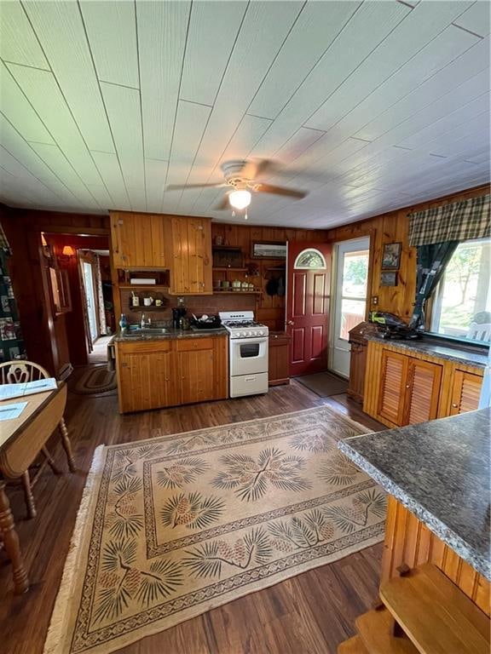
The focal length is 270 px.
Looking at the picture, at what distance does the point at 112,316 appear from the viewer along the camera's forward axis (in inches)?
327

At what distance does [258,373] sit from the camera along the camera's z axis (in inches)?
150

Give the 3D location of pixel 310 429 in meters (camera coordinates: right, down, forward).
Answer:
(0.71, 1.11, 2.98)

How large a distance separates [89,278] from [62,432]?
563cm

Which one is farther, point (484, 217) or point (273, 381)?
point (273, 381)

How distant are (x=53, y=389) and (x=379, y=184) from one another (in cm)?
315

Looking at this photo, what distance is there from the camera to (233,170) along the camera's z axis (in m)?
2.05

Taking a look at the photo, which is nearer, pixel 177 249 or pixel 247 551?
pixel 247 551

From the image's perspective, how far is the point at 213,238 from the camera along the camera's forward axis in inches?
163

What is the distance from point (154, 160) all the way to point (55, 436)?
113 inches

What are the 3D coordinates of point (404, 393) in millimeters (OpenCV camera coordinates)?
(1616, 680, 2795)

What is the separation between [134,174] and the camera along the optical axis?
2.21 metres

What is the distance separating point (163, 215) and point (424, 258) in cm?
313

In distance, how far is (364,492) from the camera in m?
2.11

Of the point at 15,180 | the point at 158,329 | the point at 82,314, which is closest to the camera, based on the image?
the point at 15,180

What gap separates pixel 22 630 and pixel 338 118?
291 centimetres

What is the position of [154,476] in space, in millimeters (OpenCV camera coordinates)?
(-751, 1237, 2273)

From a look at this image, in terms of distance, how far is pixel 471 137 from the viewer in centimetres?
162

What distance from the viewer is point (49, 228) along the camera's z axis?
11.6 ft

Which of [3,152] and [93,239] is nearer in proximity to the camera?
[3,152]

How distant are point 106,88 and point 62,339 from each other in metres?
4.41

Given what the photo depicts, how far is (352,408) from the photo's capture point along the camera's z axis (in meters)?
3.47

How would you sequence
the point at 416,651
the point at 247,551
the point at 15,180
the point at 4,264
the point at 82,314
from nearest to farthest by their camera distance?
the point at 416,651 < the point at 247,551 < the point at 15,180 < the point at 4,264 < the point at 82,314
